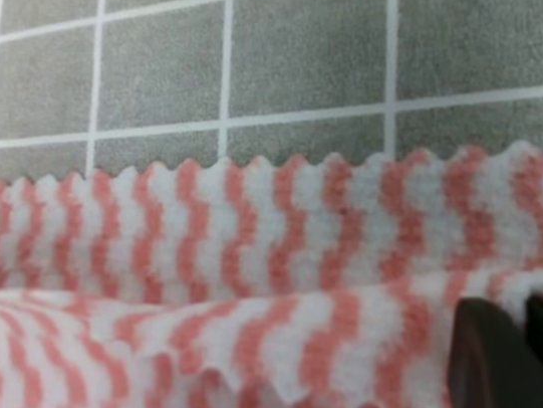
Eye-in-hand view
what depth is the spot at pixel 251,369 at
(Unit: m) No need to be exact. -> 0.14
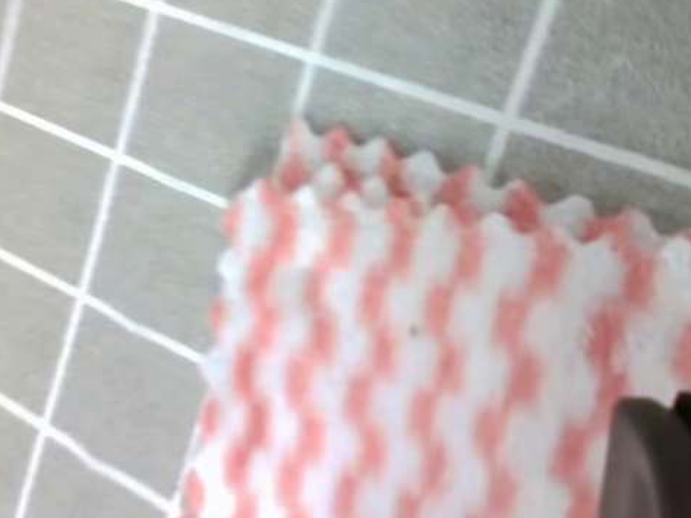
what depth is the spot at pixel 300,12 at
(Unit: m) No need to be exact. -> 0.20
